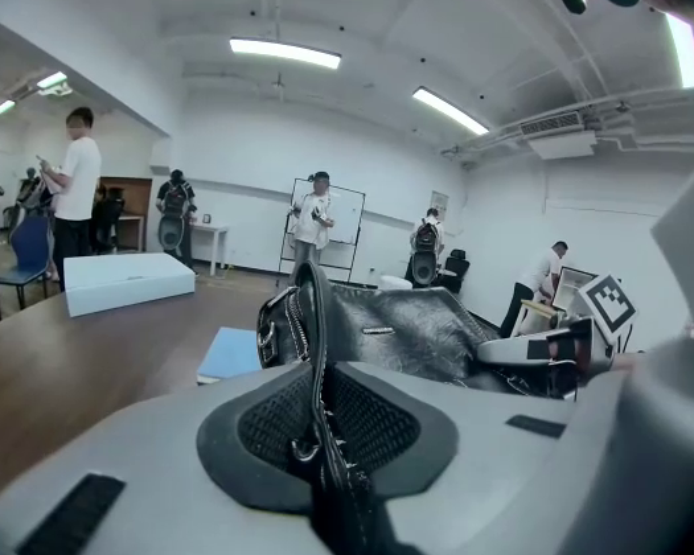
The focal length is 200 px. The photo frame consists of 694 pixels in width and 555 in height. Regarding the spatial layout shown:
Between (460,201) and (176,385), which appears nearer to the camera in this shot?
(176,385)

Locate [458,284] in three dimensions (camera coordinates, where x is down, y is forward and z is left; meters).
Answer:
(0.160, 3.767, -2.200)

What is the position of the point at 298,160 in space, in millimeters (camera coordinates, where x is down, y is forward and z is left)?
(-1983, 2971, 791)

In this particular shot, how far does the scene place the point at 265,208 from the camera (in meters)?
3.084

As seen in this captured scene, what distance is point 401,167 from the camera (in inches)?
137.03

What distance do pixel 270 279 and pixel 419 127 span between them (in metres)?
3.846

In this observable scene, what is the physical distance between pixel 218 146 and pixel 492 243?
5.176 meters

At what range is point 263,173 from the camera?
2.872 meters

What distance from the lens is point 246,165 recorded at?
275.3 centimetres

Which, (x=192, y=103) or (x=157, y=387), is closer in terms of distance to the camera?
(x=157, y=387)

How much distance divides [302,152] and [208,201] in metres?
1.831

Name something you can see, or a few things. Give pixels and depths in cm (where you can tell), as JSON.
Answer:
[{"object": "white box", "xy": [128, 282]}, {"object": "blue sheet", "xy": [230, 353], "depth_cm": 30.0}]

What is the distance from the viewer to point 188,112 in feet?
7.043

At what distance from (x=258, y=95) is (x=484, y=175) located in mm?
4627

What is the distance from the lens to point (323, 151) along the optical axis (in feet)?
9.965

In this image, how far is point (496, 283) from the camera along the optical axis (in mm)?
3211

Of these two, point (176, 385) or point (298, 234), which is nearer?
point (176, 385)

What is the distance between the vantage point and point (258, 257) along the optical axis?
327.7 centimetres
